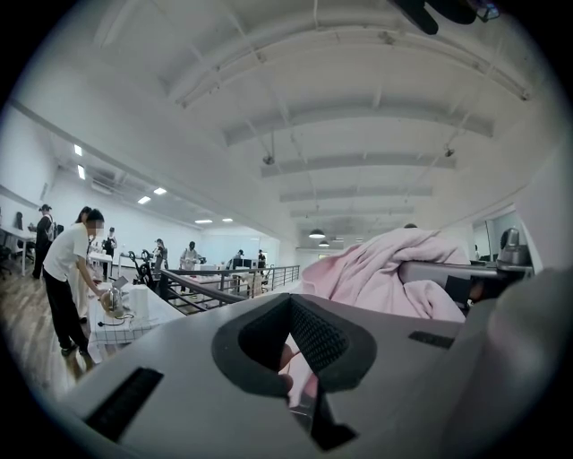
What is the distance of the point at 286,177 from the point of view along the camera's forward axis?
389.6cm

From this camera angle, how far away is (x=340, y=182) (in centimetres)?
391.4

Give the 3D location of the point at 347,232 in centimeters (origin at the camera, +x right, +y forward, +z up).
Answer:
(289.2, 623.8, -23.3)

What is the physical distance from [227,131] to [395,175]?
4.357m

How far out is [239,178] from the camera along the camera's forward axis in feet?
9.909

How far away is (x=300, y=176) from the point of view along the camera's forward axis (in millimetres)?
3778

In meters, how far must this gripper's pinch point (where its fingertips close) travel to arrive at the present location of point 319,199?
4.712

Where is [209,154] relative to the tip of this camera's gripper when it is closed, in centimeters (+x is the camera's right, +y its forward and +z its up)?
(-145.7, 201.5, 141.2)

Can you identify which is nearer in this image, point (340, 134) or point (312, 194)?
point (340, 134)

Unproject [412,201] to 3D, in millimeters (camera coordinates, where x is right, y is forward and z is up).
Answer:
(4564, 3894, 978)

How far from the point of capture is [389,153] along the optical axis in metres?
2.530

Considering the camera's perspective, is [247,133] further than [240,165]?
No

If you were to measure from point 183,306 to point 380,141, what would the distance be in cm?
483.5

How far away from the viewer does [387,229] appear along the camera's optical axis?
576.0cm

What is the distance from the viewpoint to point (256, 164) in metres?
3.284

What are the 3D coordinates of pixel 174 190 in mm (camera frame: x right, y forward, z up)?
(-1676, 1606, 550)

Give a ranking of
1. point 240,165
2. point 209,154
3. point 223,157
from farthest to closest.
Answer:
point 240,165, point 223,157, point 209,154

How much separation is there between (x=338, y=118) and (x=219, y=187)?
2.477 metres

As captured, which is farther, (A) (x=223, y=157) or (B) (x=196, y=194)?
(A) (x=223, y=157)

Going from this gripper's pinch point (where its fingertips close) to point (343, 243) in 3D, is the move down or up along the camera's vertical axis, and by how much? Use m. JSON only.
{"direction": "down", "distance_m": 0.671}

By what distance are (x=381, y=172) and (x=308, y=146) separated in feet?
7.133

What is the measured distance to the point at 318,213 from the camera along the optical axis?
553.0cm

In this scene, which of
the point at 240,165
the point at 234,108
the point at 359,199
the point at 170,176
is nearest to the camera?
the point at 170,176

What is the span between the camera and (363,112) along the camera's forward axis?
5.221 ft

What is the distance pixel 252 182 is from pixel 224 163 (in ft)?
3.498

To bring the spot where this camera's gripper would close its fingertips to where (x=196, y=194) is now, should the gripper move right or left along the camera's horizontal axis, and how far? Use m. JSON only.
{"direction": "left", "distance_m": 1.538}

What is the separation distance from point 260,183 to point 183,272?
10.112ft
